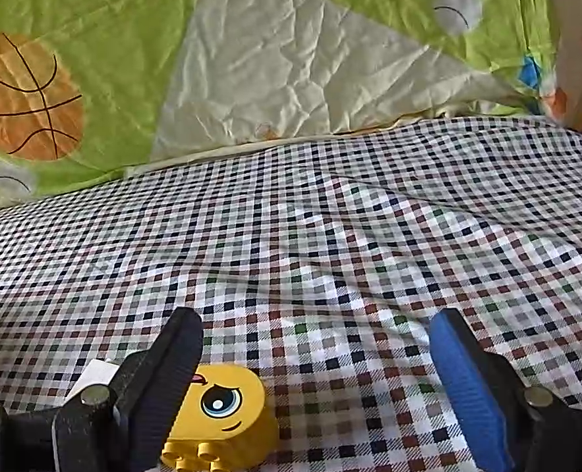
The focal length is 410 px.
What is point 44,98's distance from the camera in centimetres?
35.1

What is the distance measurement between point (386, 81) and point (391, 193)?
157 millimetres

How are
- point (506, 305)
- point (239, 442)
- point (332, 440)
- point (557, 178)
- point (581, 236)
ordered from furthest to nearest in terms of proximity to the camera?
point (557, 178)
point (581, 236)
point (506, 305)
point (332, 440)
point (239, 442)

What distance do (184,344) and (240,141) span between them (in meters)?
0.354

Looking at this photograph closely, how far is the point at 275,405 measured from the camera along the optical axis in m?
0.182

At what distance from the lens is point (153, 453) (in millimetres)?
75

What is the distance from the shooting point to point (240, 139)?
0.429m

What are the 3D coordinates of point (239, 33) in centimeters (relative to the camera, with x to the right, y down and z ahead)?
(-5.2, -19.5, 35.6)

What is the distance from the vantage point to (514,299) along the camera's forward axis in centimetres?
20.7

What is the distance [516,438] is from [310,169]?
334mm

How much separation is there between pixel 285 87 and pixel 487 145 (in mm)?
210

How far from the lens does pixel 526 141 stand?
0.344 metres

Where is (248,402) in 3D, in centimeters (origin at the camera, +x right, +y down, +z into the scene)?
(-1.7, 6.6, 15.0)

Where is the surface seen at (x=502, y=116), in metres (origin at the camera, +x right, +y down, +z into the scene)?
(0.247, -0.137, 0.413)

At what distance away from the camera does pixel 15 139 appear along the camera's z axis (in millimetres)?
370

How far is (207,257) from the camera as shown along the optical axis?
11.52 inches

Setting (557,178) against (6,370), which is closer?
(6,370)

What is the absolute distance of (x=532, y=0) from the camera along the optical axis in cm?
34.2

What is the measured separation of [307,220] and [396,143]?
14.6 cm

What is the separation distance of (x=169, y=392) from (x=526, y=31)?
0.486 metres

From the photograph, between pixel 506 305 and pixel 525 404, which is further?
pixel 506 305

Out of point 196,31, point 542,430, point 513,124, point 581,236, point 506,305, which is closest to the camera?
point 542,430

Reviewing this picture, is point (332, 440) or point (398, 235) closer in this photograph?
point (332, 440)
